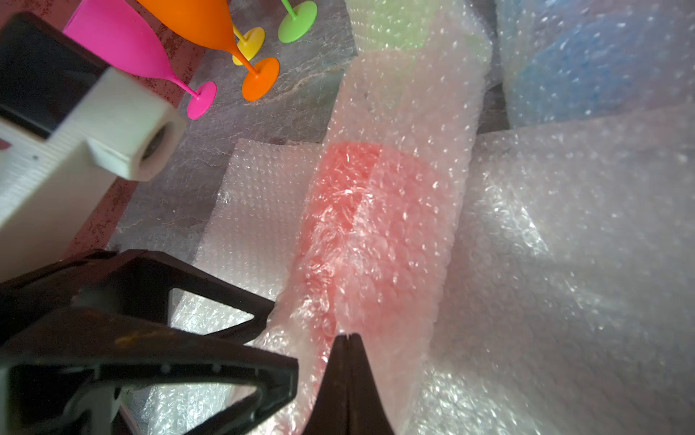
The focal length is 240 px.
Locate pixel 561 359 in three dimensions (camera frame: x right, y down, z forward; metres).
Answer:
(0.115, 0.072, 0.128)

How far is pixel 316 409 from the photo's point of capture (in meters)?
0.063

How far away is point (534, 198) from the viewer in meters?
0.138

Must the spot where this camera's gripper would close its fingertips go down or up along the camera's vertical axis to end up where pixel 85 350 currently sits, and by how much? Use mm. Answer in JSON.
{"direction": "up", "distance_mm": 18}

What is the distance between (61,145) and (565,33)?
22.3 centimetres

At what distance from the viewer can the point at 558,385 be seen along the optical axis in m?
0.126

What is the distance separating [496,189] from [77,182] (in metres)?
0.202

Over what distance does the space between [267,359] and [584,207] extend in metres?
0.161

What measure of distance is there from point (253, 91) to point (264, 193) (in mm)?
205

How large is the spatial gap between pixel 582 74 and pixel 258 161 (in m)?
0.262

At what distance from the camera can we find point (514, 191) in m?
0.146

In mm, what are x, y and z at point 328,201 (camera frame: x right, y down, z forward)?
(-9, -7, 150)

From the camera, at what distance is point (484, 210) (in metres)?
0.158

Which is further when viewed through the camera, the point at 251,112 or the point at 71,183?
the point at 251,112

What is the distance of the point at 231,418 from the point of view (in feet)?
0.291

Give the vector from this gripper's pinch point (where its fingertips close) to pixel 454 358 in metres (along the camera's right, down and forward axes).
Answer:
(0.069, 0.034, 0.057)

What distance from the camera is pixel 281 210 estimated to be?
0.247 metres

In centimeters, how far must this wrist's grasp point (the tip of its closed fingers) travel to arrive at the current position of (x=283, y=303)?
6.2

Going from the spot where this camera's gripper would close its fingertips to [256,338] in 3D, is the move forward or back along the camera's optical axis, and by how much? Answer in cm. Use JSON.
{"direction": "forward", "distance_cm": 5.1}

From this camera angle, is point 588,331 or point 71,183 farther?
point 588,331

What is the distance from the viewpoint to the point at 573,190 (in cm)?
12.3

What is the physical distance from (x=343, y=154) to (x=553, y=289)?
5.48 inches

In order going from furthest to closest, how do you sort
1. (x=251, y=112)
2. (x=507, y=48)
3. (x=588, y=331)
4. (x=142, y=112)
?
(x=251, y=112), (x=507, y=48), (x=588, y=331), (x=142, y=112)

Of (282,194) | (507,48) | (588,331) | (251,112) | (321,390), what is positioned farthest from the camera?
(251,112)

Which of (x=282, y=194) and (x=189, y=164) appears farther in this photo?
(x=189, y=164)

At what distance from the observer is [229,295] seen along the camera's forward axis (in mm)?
141

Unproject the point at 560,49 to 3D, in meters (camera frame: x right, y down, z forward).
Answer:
(0.114, -0.080, 0.127)
